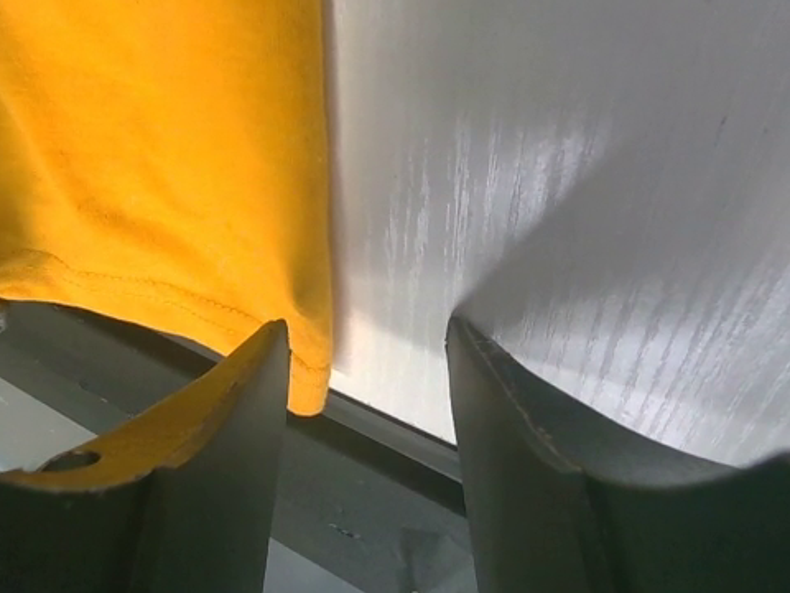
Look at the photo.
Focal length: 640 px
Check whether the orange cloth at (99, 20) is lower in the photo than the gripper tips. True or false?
False
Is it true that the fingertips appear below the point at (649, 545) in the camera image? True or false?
False
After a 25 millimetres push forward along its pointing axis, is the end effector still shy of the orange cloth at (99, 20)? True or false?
True
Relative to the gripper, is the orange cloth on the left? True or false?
True
